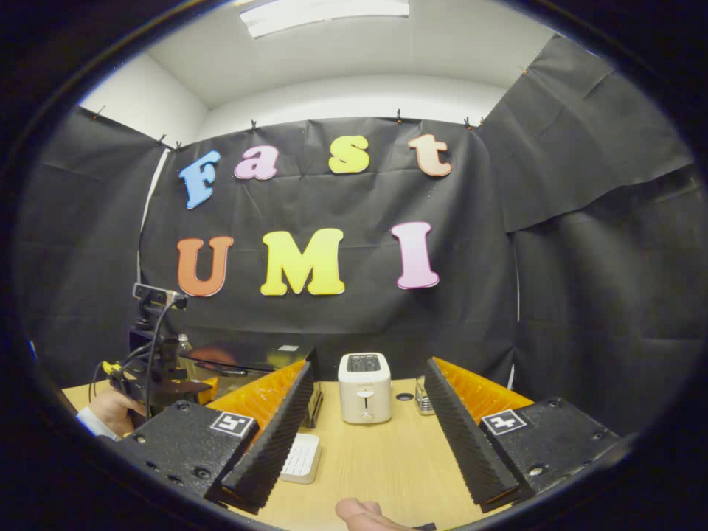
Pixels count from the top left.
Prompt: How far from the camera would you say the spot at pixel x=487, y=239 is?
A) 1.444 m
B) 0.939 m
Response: B

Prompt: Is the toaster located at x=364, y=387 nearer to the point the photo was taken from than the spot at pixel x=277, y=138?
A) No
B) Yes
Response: B

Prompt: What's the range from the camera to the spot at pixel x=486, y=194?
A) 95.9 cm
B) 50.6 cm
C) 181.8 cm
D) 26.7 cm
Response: A

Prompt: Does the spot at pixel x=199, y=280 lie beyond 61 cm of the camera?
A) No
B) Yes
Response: B

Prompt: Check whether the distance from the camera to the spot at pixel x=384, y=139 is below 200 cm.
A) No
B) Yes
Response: B

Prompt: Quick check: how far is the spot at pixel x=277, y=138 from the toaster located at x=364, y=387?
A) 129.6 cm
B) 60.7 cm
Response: A

